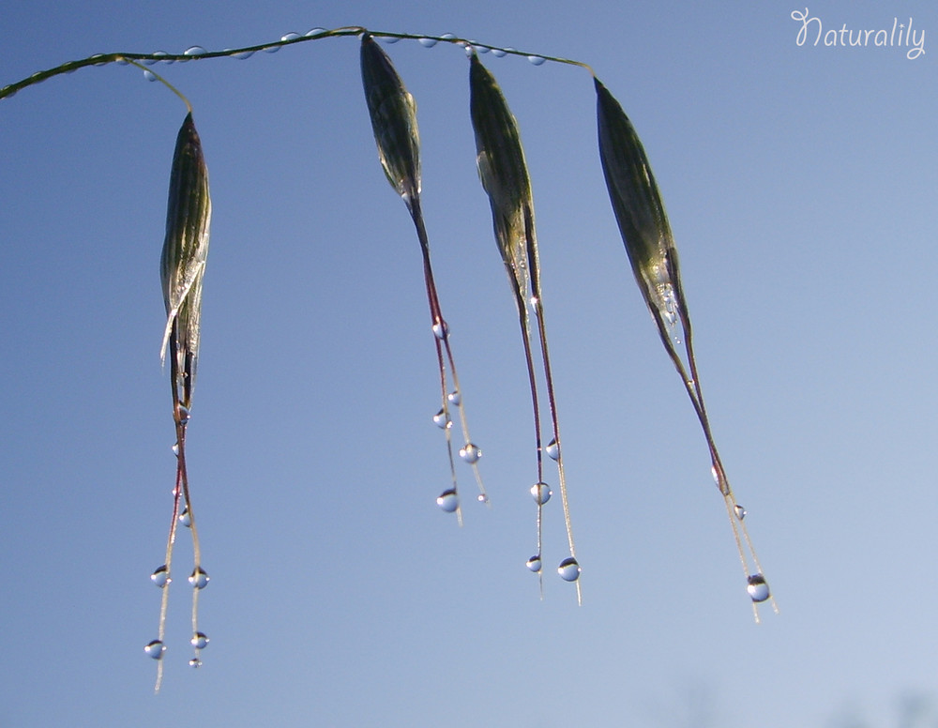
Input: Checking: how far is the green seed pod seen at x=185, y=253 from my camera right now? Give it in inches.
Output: 4.5 inches
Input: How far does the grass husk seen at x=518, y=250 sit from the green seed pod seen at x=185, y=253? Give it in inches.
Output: 1.2 inches
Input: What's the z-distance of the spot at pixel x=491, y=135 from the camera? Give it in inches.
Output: 4.7 inches
